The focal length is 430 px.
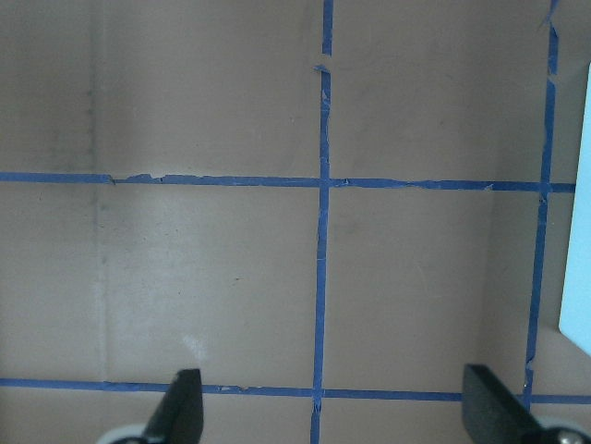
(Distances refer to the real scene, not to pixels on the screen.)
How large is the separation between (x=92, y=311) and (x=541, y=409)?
20.72 inches

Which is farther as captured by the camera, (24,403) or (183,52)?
(24,403)

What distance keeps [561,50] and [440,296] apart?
289 mm

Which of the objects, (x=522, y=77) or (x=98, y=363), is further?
(x=98, y=363)

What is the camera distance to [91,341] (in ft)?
1.61

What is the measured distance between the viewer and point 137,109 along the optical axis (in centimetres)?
46.1

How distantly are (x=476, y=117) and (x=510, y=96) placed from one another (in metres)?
0.04

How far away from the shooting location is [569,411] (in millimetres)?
485

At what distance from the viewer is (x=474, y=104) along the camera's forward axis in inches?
17.77

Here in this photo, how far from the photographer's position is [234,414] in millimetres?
497

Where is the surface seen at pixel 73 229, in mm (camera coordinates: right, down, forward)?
(-255, 12, 478)

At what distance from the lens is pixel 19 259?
1.585 ft

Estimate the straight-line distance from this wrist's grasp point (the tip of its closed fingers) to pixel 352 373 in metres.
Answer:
0.35

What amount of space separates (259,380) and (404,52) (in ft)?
1.30

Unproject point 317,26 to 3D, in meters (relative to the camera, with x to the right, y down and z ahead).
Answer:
(0.017, -0.202, 0.447)

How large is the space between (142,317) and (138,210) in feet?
0.40

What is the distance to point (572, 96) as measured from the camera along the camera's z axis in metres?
0.45

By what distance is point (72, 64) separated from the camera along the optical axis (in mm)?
458

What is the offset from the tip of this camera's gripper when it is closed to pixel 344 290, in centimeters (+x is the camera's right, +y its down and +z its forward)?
(3.8, 2.0, 31.7)

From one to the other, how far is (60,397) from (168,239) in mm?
233

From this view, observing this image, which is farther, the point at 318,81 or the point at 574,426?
the point at 574,426

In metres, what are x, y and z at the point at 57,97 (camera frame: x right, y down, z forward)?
(-0.264, -0.132, 0.462)

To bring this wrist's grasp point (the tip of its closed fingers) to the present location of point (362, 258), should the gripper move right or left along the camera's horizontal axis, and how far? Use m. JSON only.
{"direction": "right", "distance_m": 0.057}

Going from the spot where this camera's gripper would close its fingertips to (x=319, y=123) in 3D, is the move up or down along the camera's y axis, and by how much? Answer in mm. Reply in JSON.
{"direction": "up", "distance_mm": 162}

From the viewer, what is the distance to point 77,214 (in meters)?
0.48
